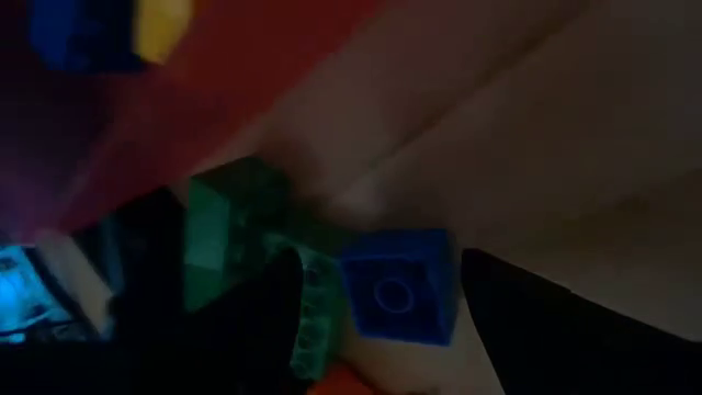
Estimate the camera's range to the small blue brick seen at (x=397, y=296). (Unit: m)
0.119
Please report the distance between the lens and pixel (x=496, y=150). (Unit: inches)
4.2
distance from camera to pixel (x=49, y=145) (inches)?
5.5
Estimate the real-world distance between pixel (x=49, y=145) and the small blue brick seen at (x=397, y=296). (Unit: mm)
148
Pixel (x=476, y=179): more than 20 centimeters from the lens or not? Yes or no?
no
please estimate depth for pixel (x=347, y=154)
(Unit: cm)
12.9
